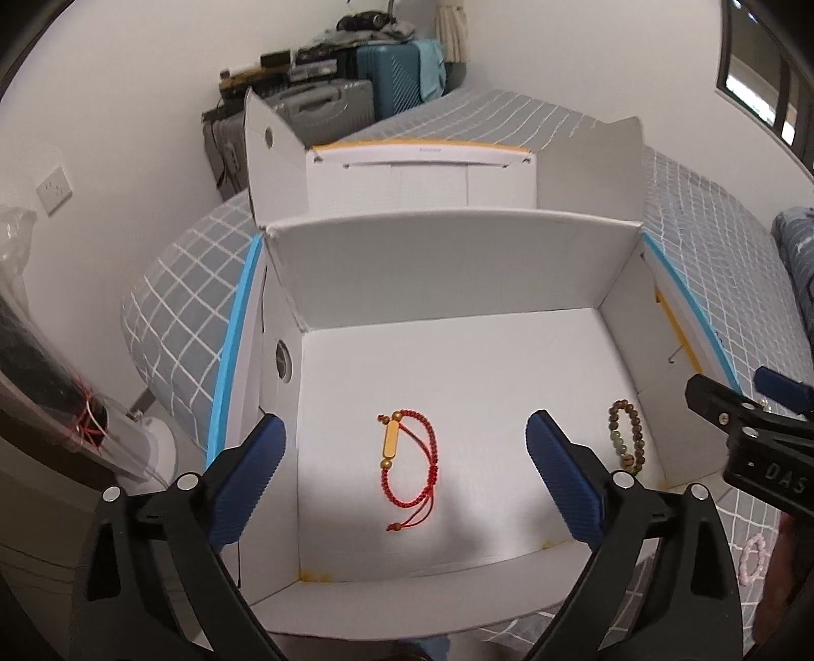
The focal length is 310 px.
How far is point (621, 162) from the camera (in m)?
0.23
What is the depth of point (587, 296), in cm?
29.4
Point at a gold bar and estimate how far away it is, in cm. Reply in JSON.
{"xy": [391, 434], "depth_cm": 23.0}
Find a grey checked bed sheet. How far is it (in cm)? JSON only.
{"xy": [165, 336], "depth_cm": 29.2}
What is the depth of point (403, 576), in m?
0.17
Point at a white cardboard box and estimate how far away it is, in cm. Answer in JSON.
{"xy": [470, 318], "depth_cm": 30.1}
